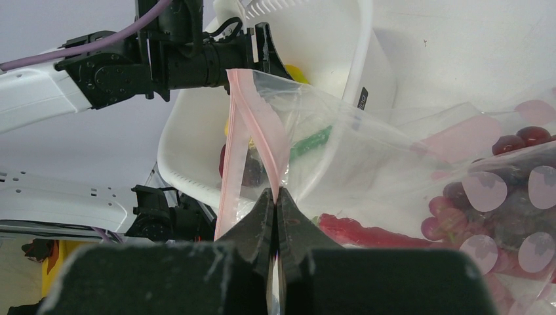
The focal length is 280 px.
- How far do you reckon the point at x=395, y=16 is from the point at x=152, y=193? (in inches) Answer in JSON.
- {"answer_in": 20.7}
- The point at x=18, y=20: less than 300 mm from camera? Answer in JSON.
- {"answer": false}
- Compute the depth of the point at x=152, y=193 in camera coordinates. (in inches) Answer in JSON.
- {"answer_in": 21.9}
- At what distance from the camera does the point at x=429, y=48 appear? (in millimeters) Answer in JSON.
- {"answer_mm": 370}
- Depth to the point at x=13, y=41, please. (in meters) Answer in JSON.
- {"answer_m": 0.547}
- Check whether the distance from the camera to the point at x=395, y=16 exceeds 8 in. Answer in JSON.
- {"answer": true}
